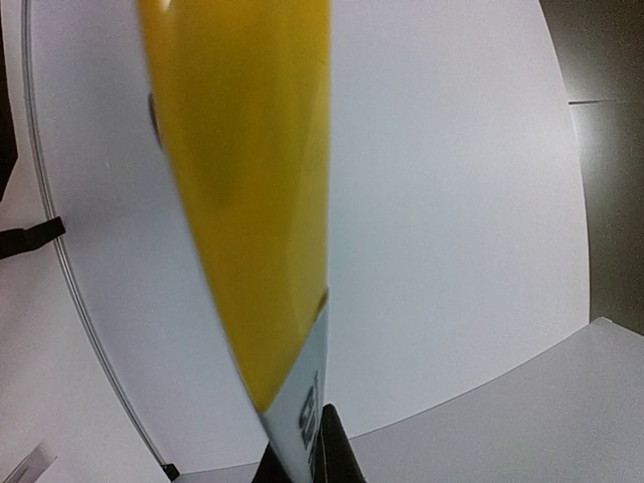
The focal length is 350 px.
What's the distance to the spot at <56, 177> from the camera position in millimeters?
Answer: The spot at <56, 177> is at a depth of 401 millimetres.
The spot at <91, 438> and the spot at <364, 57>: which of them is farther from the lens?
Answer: Between the spot at <91, 438> and the spot at <364, 57>, the object deeper in the scene is the spot at <364, 57>.
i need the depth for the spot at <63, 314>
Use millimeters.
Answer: From where the picture was taken, the spot at <63, 314> is about 350 millimetres away.
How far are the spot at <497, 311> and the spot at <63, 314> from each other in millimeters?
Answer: The real-world distance between the spot at <497, 311> and the spot at <63, 314> is approximately 673 millimetres.
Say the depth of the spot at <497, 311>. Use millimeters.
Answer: The distance from the camera to the spot at <497, 311> is 554 millimetres.
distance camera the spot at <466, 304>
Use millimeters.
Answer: Seen from the camera, the spot at <466, 304> lies at a depth of 539 millimetres.
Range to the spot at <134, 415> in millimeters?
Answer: From where the picture was taken, the spot at <134, 415> is about 469 millimetres away.
